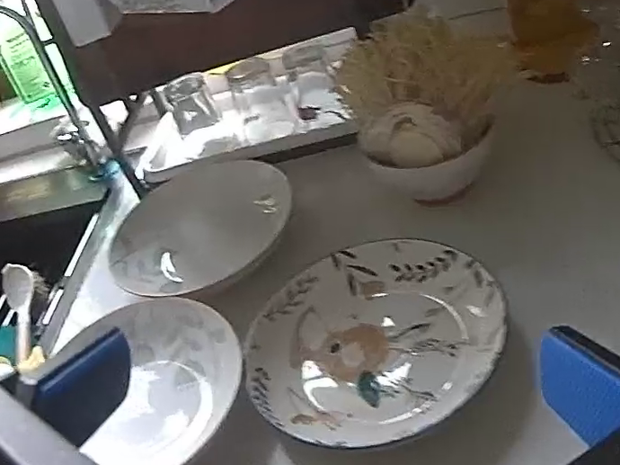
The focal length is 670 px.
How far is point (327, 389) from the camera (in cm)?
43.6
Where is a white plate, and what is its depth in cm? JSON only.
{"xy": [382, 338], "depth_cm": 45.9}
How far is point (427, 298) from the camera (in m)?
0.475
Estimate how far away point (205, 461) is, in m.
0.419
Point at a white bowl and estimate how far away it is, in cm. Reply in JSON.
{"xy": [432, 183], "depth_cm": 52.6}
